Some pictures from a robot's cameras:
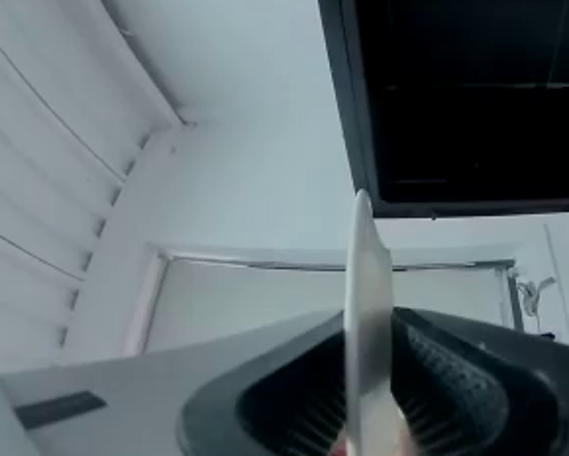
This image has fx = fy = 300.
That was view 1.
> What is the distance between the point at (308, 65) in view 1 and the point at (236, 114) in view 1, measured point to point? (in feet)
2.4 feet
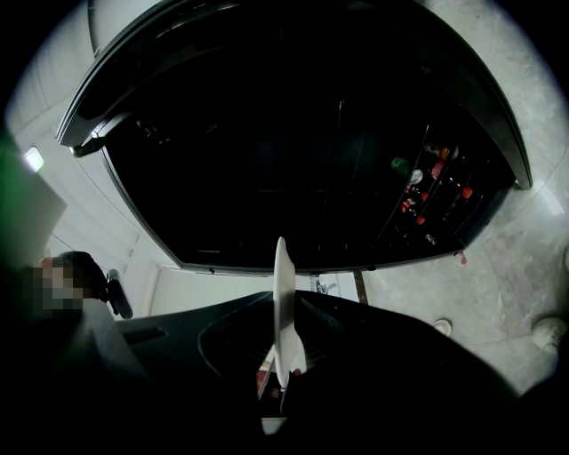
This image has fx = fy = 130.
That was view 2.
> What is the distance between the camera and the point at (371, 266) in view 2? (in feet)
1.0 feet
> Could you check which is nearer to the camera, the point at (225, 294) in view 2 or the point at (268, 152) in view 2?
the point at (268, 152) in view 2
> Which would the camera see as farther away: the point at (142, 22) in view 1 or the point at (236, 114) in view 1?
the point at (236, 114) in view 1
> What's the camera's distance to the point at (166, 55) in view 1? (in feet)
6.0 feet
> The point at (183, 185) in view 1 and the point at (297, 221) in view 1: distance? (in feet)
2.9 feet
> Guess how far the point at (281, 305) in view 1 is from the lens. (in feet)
5.6 feet
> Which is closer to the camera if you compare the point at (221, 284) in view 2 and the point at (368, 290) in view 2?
the point at (368, 290) in view 2
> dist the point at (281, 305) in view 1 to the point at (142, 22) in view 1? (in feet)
6.2 feet
